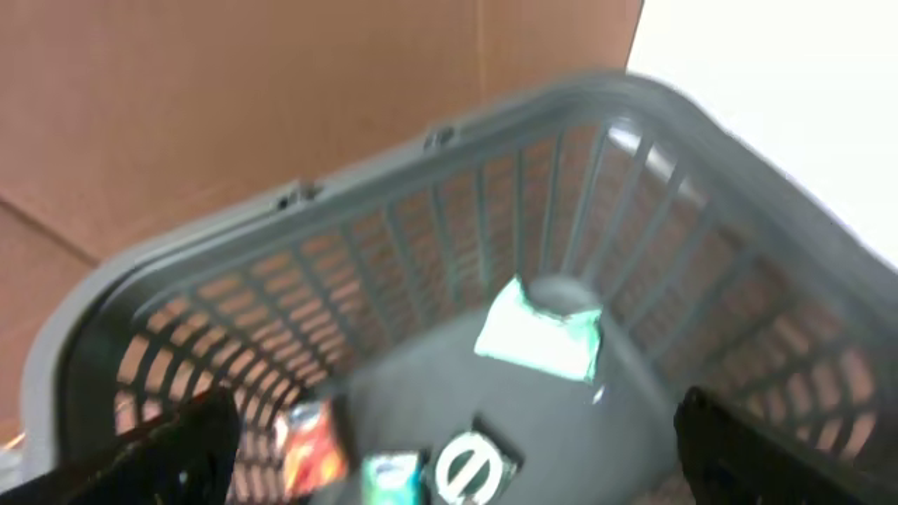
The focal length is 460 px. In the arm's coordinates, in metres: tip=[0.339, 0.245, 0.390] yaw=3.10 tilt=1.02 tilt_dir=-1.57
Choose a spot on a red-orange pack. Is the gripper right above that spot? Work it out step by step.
Red-orange pack: pixel (312, 442)
Where the gripper would land: below the image
Error right in the image ≈ -0.147 m
Error up in the image ≈ 0.052 m
Image right, in the arm's axes = (cos(yaw), sin(yaw)) = (cos(3.10), sin(3.10)) = (-0.999, 0.042)
Image up, in the arm's axes = (-sin(yaw), cos(yaw)) = (-0.042, -0.999)
Move = error right × image right + error up × image up = -0.147 × (-0.999, 0.042) + 0.052 × (-0.042, -0.999) = (0.145, -0.058) m
Target = tip + move = (0.339, 0.245) + (0.145, -0.058) = (0.484, 0.187) m
Length of the move = √(0.145² + (-0.058)²) = 0.156 m
Lined up (within 0.02 m)? 0.156 ≥ 0.02, so no
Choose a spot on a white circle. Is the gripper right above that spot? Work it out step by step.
White circle: pixel (470, 470)
Where the gripper would land: below the image
Error right in the image ≈ -0.001 m
Error up in the image ≈ 0.031 m
Image right, in the arm's axes = (cos(yaw), sin(yaw)) = (cos(3.10), sin(3.10)) = (-0.999, 0.042)
Image up, in the arm's axes = (-sin(yaw), cos(yaw)) = (-0.042, -0.999)
Move = error right × image right + error up × image up = -0.001 × (-0.999, 0.042) + 0.031 × (-0.042, -0.999) = (0.000, -0.031) m
Target = tip + move = (0.339, 0.245) + (0.000, -0.031) = (0.339, 0.214) m
Length of the move = √(0.000² + (-0.031)²) = 0.031 m
Lined up (within 0.02 m)? 0.031 ≥ 0.02, so no
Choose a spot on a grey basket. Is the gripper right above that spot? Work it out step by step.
Grey basket: pixel (351, 211)
Where the gripper would land: below the image
Error right in the image ≈ -0.077 m
Error up in the image ≈ 0.168 m
Image right, in the arm's axes = (cos(yaw), sin(yaw)) = (cos(3.10), sin(3.10)) = (-0.999, 0.042)
Image up, in the arm's axes = (-sin(yaw), cos(yaw)) = (-0.042, -0.999)
Move = error right × image right + error up × image up = -0.077 × (-0.999, 0.042) + 0.168 × (-0.042, -0.999) = (0.070, -0.171) m
Target = tip + move = (0.339, 0.245) + (0.070, -0.171) = (0.409, 0.074) m
Length of the move = √(0.070² + (-0.171)²) = 0.185 m
Lined up (within 0.02 m)? 0.185 ≥ 0.02, so no
